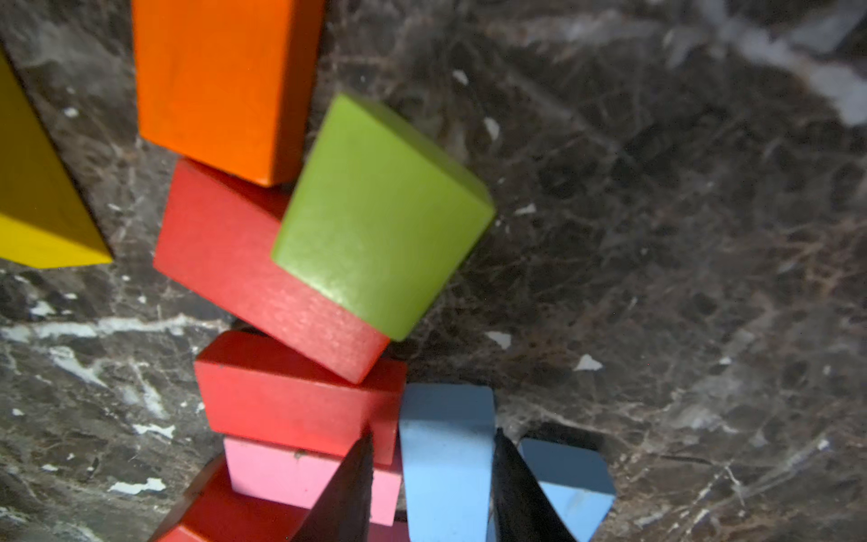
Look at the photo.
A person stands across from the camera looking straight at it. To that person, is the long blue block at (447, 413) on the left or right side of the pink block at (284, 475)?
Left
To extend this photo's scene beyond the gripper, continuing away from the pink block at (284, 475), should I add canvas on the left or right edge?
Right
